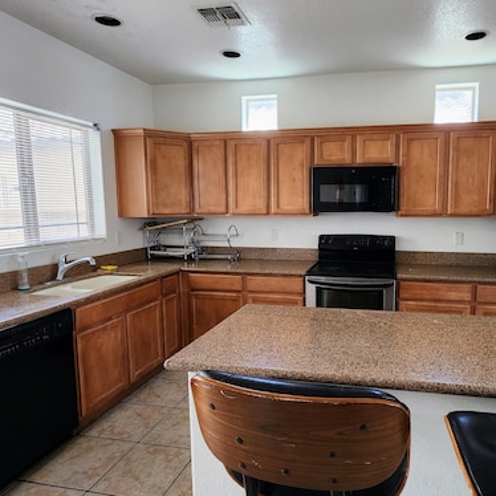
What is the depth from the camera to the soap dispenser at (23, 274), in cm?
259.8
